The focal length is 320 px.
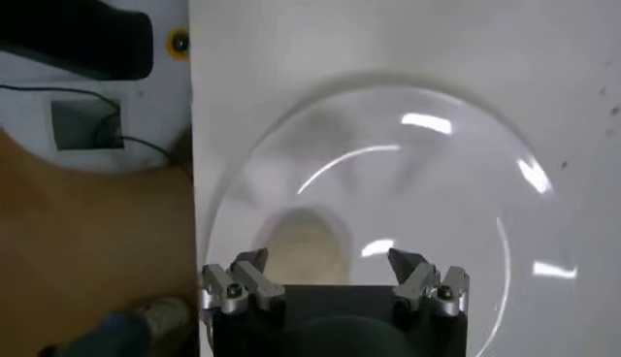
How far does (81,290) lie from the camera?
1.07 metres

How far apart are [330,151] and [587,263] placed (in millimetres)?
263

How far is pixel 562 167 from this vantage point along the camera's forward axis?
11.82 inches

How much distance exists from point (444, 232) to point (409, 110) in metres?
0.12

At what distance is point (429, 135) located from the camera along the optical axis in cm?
29.1

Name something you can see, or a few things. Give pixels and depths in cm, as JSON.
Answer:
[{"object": "plate", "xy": [505, 243], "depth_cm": 29.7}]

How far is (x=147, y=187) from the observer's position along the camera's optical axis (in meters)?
1.08

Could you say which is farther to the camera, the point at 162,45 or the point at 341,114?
the point at 162,45

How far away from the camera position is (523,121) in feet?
0.98

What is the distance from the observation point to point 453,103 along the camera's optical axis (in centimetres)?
28.4

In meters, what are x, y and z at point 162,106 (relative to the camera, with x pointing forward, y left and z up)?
(0.809, 0.383, 0.192)

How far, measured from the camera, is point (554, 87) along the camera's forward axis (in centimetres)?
30.2

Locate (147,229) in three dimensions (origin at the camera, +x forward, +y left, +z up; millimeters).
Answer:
(1082, 562, -159)

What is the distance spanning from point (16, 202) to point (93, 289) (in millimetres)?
390

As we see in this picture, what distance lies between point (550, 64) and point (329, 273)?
28.6 centimetres

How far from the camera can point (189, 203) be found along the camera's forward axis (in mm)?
1087

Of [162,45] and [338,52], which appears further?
[162,45]

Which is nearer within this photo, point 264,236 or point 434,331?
point 434,331
